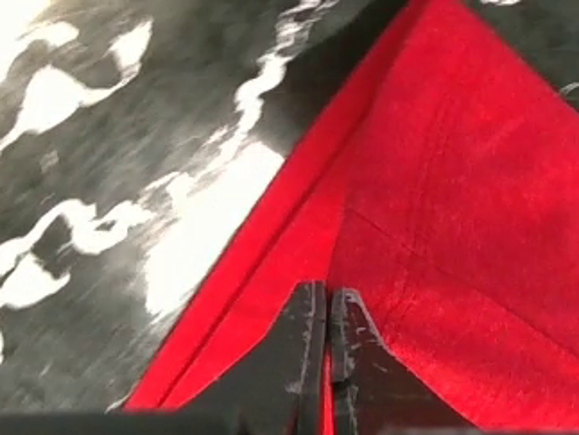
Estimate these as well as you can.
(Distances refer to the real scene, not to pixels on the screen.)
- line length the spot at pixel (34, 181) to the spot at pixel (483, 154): 13.8 centimetres.
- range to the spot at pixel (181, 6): 20.4 centimetres.
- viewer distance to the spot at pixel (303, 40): 21.2 centimetres.
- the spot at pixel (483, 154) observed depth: 21.2 centimetres.
